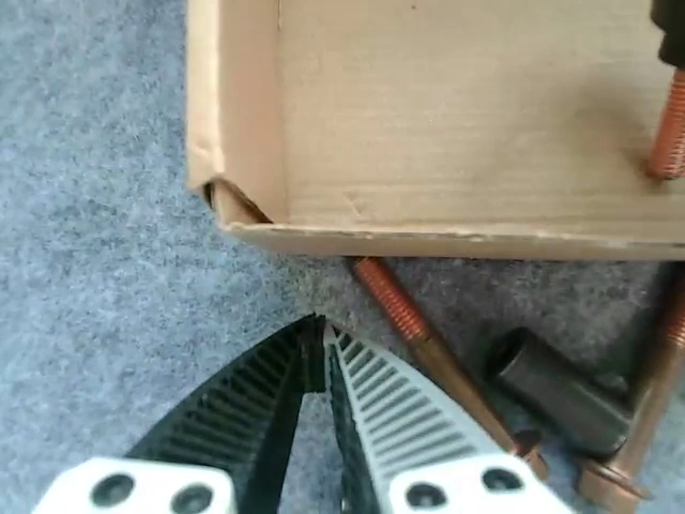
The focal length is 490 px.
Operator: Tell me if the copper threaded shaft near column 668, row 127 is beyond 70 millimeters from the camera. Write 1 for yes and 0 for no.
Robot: 1
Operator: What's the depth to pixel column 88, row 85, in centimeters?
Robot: 13.7 centimeters
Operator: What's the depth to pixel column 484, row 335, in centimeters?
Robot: 13.4 centimeters
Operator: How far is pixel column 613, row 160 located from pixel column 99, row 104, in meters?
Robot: 0.142 meters
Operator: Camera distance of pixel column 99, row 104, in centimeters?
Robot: 13.6 centimeters
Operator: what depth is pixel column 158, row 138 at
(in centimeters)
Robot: 13.6 centimeters
